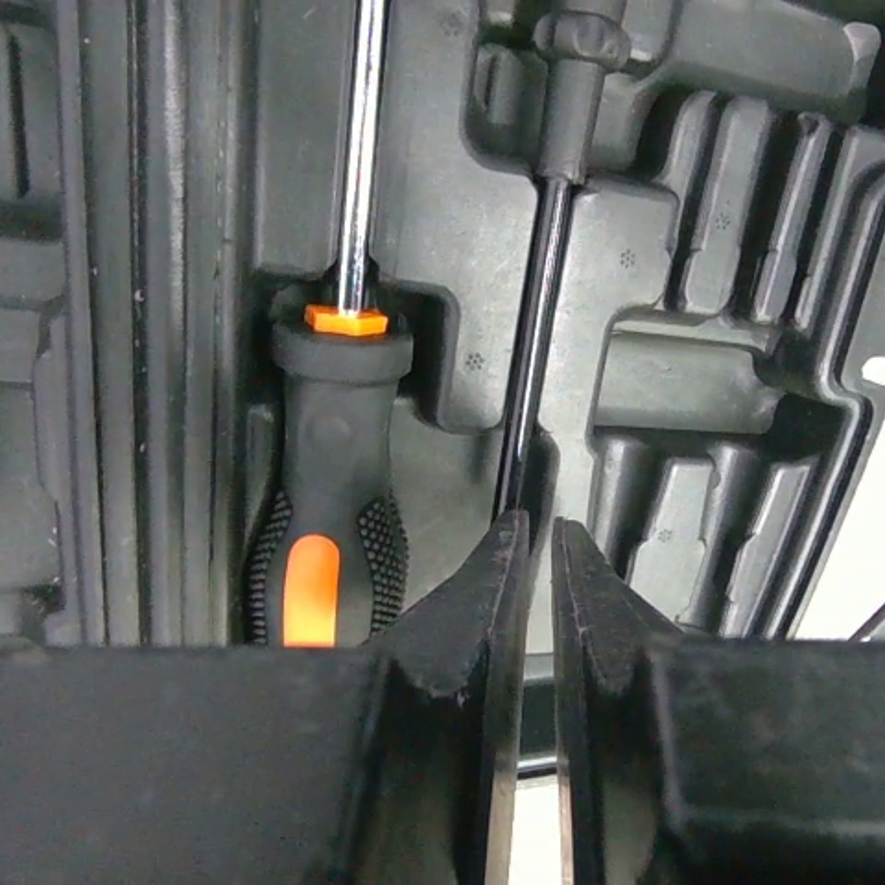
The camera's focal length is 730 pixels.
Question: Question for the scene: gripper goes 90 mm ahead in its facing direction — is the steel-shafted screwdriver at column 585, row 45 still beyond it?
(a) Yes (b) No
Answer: (b) No

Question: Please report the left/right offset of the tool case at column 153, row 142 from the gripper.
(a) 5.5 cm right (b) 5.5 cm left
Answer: (b) 5.5 cm left

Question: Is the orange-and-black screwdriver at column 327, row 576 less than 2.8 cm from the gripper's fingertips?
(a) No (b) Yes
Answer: (a) No

